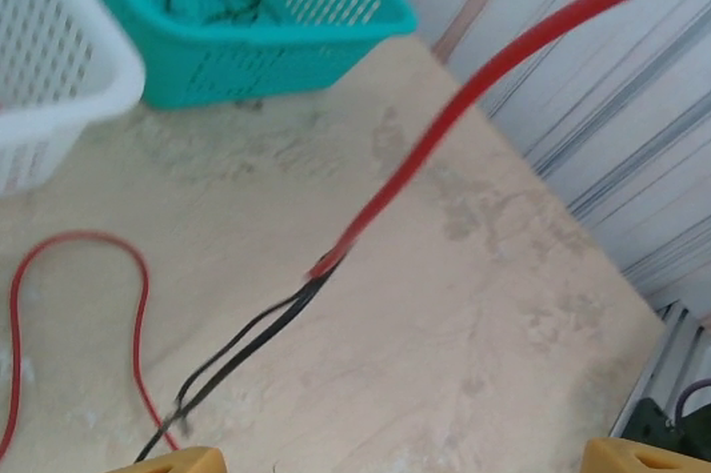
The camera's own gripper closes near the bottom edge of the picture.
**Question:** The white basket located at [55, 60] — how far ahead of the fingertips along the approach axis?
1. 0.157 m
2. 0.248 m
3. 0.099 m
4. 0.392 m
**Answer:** 2

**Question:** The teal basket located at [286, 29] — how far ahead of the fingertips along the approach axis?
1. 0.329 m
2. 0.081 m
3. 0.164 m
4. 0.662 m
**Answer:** 1

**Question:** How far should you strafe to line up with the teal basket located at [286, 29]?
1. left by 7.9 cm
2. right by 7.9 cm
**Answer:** 1

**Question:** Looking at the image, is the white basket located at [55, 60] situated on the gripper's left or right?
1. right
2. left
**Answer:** 2

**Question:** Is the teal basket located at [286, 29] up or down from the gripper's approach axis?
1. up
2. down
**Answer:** 1

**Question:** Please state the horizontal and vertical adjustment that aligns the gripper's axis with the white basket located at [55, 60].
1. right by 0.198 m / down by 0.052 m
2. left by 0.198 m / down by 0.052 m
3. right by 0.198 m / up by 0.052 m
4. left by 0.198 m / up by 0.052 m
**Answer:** 4

